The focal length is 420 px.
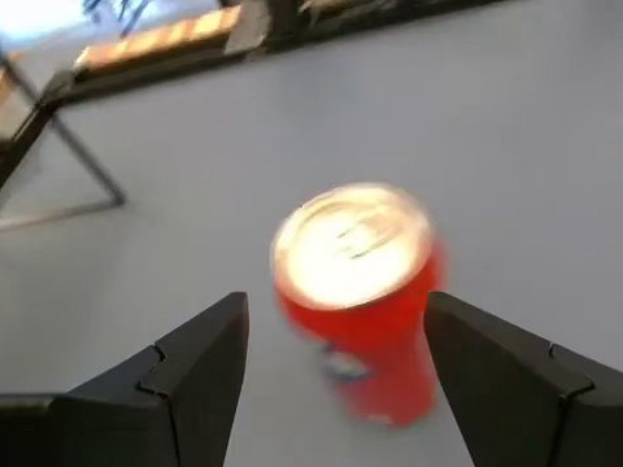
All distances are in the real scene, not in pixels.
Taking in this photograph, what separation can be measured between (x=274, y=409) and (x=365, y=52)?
0.423m

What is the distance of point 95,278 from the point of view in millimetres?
368

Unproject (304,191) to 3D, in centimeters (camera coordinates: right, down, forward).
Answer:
(-0.7, -3.8, 37.7)

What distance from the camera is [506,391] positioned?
7.2 cm

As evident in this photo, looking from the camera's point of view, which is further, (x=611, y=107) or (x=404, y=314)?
(x=611, y=107)

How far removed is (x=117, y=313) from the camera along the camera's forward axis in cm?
33.7

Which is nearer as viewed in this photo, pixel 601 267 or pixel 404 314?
pixel 404 314

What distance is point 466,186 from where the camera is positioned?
1.095 feet

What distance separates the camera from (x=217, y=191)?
40.5cm

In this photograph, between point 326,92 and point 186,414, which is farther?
point 326,92

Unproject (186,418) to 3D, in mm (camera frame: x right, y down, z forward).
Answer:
(-20, 29, 64)

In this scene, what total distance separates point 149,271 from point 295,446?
0.198 meters

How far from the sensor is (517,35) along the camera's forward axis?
451 millimetres

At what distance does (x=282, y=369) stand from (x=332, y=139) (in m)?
0.234

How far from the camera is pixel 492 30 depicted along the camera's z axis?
1.542ft

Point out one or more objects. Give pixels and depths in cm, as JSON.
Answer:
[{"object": "can", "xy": [358, 292], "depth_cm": 13.7}]

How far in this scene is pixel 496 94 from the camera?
396 mm

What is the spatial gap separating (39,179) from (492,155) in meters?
0.499
